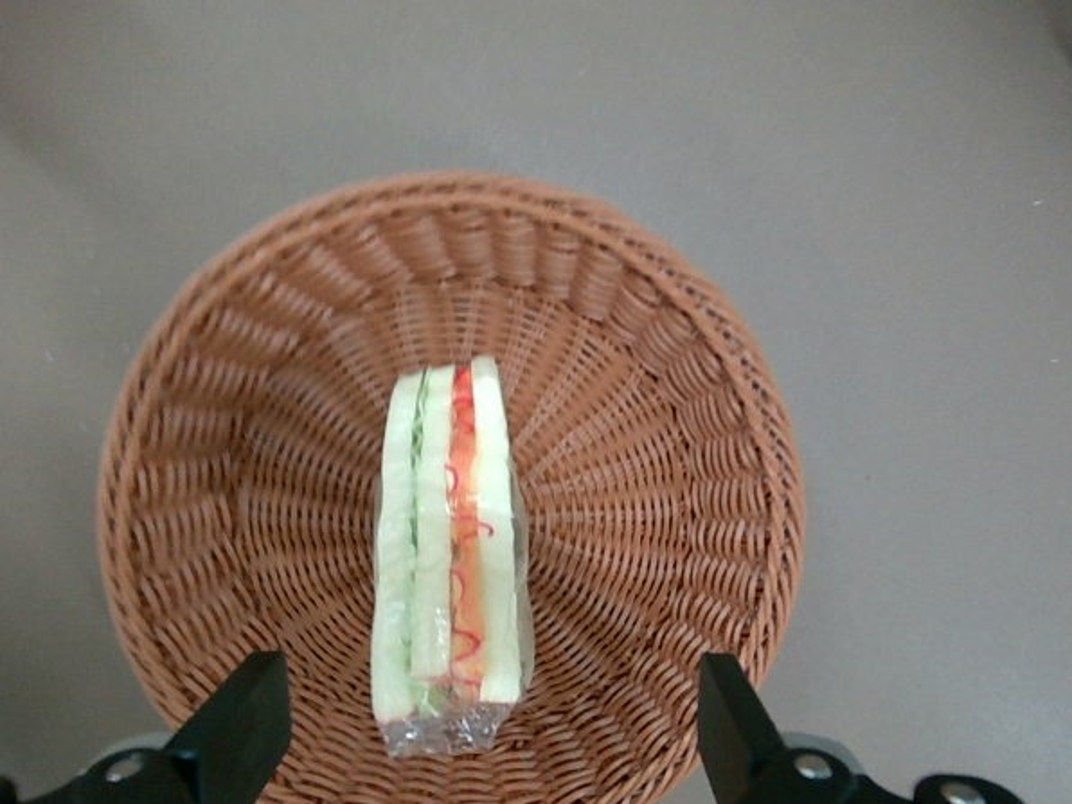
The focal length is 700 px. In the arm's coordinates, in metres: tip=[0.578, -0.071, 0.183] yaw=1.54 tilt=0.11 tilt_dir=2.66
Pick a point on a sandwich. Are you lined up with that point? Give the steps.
Sandwich: pixel (448, 558)
Where the gripper would land: (504, 580)
Gap right in the picture ≈ -0.018 m
Gap up in the picture ≈ 0.007 m
Picture right, in the arm's axes = (cos(yaw), sin(yaw)) = (cos(1.54), sin(1.54)) = (0.031, 1.000)
Picture up, in the arm's axes = (-sin(yaw), cos(yaw)) = (-1.000, 0.031)
Move = gap right * picture right + gap up * picture up = -0.018 * (0.031, 1.000) + 0.007 * (-1.000, 0.031) = (-0.008, -0.018) m
Target = tip + move = (0.578, -0.071) + (-0.008, -0.018) = (0.570, -0.089) m
Length of the move = sqrt((-0.008)^2 + (-0.018)^2) = 0.01970 m
Lined up (within 0.02 m)? 0.01970 < 0.02, so yes
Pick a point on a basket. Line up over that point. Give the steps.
Basket: pixel (673, 378)
Where the gripper would land: (504, 580)
Gap right in the picture ≈ 0.078 m
Gap up in the picture ≈ 0.068 m
Picture right, in the arm's axes = (cos(yaw), sin(yaw)) = (cos(1.54), sin(1.54)) = (0.031, 1.000)
Picture up, in the arm's axes = (-sin(yaw), cos(yaw)) = (-1.000, 0.031)
Move = gap right * picture right + gap up * picture up = 0.078 * (0.031, 1.000) + 0.068 * (-1.000, 0.031) = (-0.066, 0.080) m
Target = tip + move = (0.578, -0.071) + (-0.066, 0.080) = (0.512, 0.009) m
Length of the move = sqrt((-0.066)^2 + 0.080^2) = 0.104 m
Lined up already (within 0.02 m)? 0.104 >= 0.02, so no
